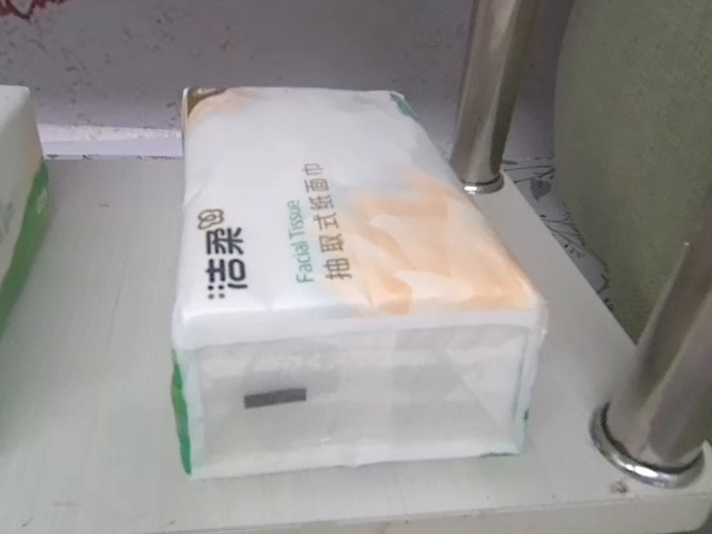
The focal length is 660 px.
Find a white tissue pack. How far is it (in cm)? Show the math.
Location: (360, 311)
Endpoints: (177, 283), (526, 276)
Apparent size = √((526 - 177)² + (283 - 276)²) = 349 px
True size ≈ 8.2 cm
Distance = focal length × true size / apparent size = 660 × 8.2 / 349 = 15.5 cm
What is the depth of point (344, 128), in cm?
21.3
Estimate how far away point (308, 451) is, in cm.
16.8
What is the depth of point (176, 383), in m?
0.152
